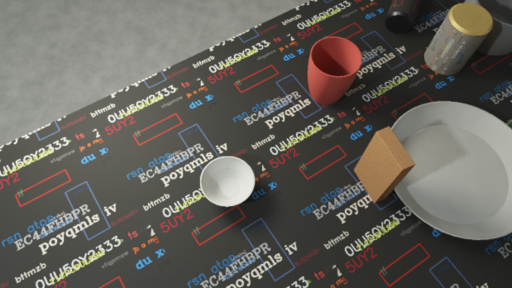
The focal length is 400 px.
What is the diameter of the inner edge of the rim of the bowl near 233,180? 0.080 m
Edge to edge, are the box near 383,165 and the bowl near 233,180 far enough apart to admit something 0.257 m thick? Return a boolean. False
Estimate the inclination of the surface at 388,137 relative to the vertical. 90°
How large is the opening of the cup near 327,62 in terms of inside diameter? 0.080 m
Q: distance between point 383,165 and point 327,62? 0.240 m
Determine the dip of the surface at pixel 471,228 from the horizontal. 35°
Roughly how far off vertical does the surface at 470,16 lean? 90°
